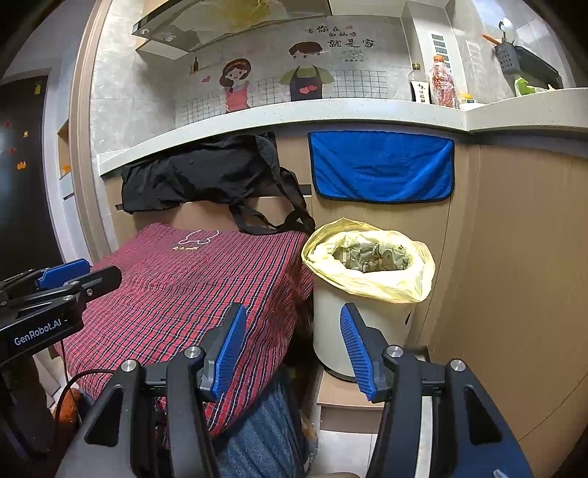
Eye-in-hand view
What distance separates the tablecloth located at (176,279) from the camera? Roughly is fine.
402 mm.
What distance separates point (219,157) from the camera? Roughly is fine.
551 mm.
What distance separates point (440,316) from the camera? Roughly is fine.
581 mm.
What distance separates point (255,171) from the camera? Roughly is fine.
554 mm.
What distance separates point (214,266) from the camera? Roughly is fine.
450 mm.
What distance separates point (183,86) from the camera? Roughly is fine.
1021 mm.
